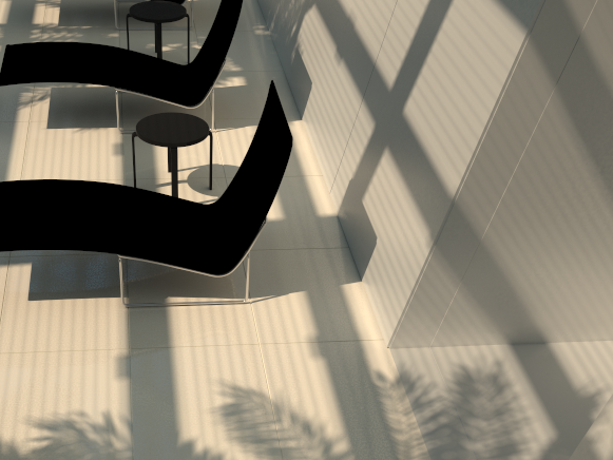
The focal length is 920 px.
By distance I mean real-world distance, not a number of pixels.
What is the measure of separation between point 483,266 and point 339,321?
1008 mm

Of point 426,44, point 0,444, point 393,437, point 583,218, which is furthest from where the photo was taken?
point 426,44

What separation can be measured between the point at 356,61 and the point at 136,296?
8.76 ft

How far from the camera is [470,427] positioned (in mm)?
5278

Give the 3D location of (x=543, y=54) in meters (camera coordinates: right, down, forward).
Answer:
(1.19, -0.85, 5.08)

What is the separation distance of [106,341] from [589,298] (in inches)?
119

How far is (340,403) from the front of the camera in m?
5.38

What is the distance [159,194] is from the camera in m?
6.70

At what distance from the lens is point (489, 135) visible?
526 centimetres

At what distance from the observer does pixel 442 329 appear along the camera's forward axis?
587cm

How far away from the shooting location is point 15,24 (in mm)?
10498

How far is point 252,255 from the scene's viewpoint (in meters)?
6.74

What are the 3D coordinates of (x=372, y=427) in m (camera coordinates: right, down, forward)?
(0.39, 1.12, 5.21)

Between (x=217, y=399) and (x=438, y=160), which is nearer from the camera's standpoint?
(x=217, y=399)

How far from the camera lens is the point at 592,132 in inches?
211

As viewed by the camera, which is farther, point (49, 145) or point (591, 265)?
point (49, 145)

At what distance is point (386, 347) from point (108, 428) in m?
1.88

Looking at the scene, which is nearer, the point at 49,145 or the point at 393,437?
the point at 393,437

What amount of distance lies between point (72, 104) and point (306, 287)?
3547 millimetres

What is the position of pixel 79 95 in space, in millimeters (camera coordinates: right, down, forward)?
(-2135, -1237, 8988)

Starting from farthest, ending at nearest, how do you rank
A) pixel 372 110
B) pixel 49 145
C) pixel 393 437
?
pixel 49 145 → pixel 372 110 → pixel 393 437

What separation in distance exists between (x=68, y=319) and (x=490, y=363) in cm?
271

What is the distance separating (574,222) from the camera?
5.63 metres
